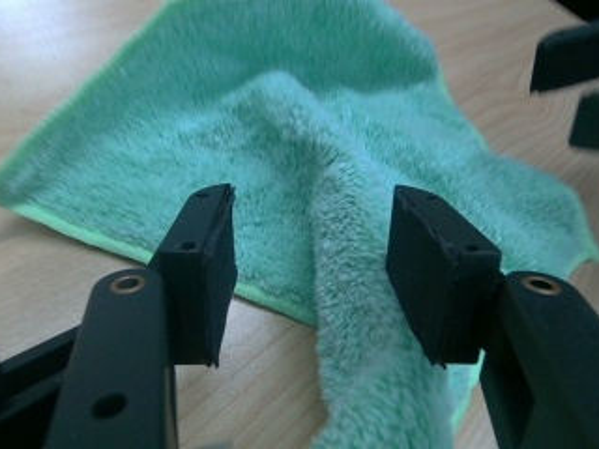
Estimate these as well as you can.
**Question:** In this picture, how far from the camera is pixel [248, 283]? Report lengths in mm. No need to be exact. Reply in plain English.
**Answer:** That's 156 millimeters.

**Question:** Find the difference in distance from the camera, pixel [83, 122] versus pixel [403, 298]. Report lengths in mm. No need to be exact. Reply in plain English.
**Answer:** Around 58 millimeters deeper.

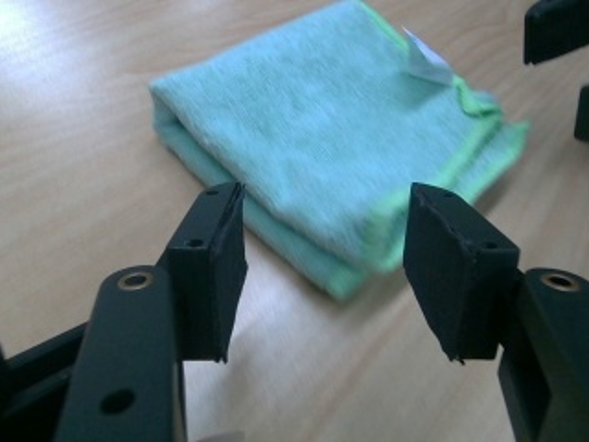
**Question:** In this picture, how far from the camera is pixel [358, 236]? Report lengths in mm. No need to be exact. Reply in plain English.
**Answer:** That's 131 millimeters.

